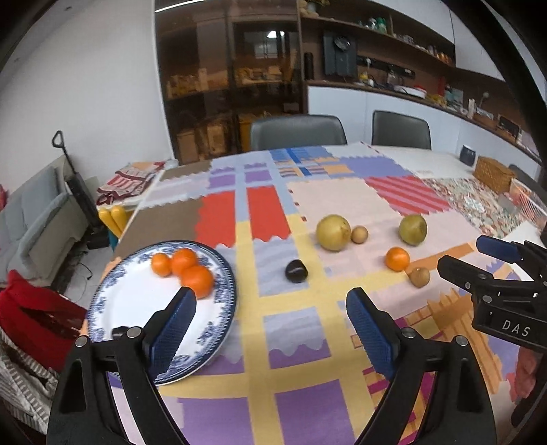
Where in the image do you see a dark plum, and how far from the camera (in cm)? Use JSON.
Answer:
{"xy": [296, 270], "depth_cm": 23.9}

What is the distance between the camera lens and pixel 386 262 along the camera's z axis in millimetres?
249

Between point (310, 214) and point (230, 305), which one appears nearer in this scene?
point (230, 305)

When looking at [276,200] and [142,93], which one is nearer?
[276,200]

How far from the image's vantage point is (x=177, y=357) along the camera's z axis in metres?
0.166

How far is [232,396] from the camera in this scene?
0.148 metres

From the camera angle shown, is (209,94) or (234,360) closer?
(234,360)

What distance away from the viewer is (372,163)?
547 millimetres

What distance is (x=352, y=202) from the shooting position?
0.380 m

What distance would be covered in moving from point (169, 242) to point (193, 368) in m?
0.202

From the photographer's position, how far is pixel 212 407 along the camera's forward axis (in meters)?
0.137

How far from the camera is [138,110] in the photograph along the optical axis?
1.122 metres

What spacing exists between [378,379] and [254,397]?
0.118m

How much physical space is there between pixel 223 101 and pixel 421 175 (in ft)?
3.770

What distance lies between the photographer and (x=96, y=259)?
1309 mm

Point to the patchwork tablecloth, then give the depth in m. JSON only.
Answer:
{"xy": [301, 359], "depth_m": 0.175}

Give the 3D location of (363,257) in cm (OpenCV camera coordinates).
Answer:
(12.9, 3.5, 27.1)

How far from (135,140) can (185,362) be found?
1676mm

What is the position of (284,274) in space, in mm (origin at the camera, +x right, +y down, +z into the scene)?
(17, 51, 260)
